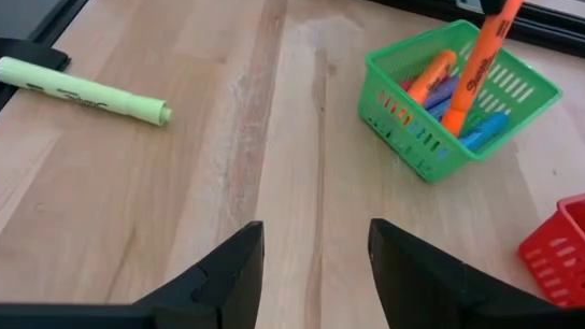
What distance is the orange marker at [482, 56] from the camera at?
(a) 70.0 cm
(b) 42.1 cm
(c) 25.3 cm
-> c
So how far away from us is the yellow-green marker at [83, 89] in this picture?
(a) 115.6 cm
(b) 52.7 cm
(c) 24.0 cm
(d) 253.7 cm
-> c
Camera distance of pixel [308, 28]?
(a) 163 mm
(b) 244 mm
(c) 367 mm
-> c
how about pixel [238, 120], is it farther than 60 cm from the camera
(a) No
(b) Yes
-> a
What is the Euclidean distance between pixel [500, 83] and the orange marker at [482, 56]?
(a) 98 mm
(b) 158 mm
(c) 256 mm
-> a
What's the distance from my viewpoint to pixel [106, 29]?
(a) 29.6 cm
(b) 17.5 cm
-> a
